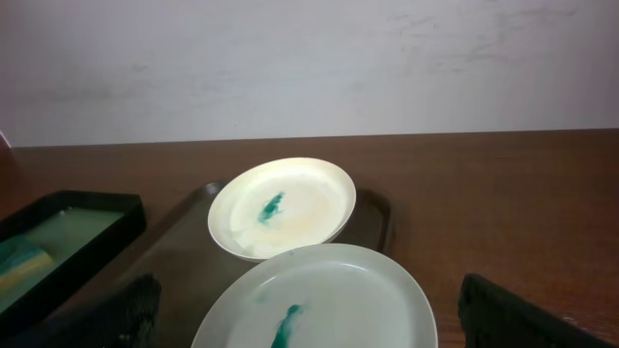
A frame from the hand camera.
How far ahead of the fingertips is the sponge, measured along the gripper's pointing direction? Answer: It's 22.0 centimetres.
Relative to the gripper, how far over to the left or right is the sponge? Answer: Close to 33.7 centimetres left.
